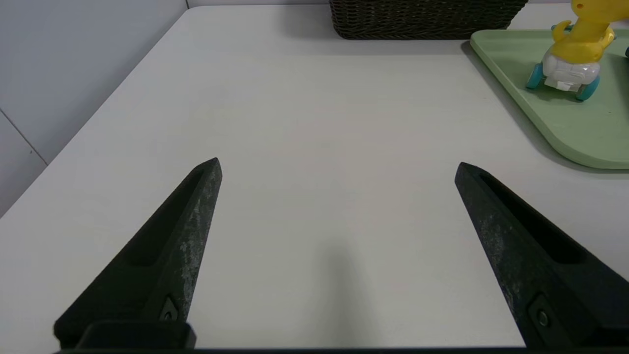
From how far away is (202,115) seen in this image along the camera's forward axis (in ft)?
1.01

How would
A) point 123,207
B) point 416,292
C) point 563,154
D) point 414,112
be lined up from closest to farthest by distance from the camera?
1. point 416,292
2. point 123,207
3. point 563,154
4. point 414,112

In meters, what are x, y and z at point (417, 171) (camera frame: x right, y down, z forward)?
(0.082, -0.006, 0.250)

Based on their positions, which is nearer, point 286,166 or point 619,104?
point 286,166

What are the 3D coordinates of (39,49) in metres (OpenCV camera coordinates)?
(-0.241, -0.114, 0.275)

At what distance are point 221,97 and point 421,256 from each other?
9.98 inches

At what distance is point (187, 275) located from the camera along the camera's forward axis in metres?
0.09

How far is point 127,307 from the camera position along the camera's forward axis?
0.06 meters

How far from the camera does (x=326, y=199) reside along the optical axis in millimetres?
231

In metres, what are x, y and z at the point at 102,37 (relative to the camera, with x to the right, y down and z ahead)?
(-0.237, -0.159, 0.351)

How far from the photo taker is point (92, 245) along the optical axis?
0.673 feet

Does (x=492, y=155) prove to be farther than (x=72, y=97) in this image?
No

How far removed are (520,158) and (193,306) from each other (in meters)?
0.27

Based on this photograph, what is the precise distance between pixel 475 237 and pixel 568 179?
10.5 cm

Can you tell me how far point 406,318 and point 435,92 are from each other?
0.816 feet

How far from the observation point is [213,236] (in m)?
0.21

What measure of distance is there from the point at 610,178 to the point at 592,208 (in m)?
0.04

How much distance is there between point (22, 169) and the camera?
261 millimetres

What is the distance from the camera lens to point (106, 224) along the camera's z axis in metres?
0.22

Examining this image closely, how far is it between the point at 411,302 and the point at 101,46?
403mm

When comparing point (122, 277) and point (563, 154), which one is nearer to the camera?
point (122, 277)

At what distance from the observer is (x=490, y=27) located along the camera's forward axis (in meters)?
0.42

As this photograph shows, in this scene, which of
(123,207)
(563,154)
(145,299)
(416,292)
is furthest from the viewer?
(563,154)
